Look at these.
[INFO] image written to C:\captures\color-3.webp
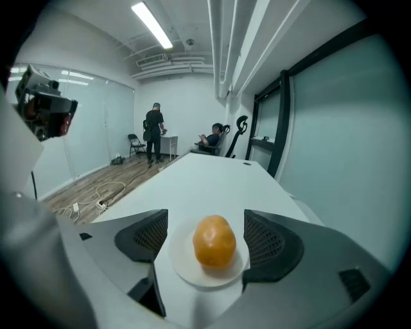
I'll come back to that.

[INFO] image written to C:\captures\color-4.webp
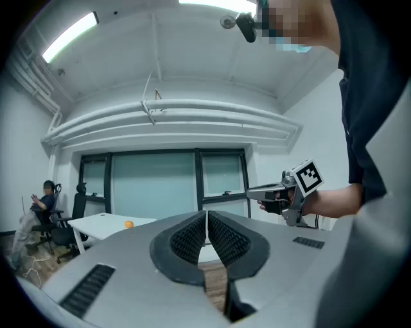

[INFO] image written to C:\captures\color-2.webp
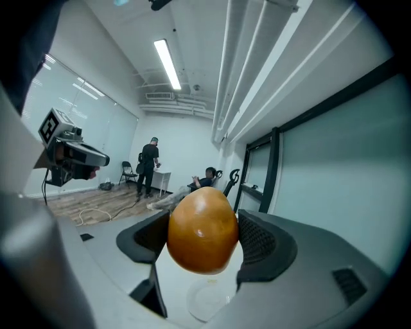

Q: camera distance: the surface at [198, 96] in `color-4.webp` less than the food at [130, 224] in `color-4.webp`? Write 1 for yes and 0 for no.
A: 0
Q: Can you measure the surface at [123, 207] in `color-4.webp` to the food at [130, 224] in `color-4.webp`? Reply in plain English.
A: The distance is about 0.99 metres.
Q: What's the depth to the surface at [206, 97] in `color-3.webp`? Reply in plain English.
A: The surface at [206, 97] in `color-3.webp` sits about 2.60 metres away.
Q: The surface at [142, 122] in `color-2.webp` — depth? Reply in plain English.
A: Maybe 3.14 metres.
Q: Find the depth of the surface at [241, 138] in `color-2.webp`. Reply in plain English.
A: 1.75 metres.
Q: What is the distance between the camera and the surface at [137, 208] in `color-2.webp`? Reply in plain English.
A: The depth is 1.69 metres.
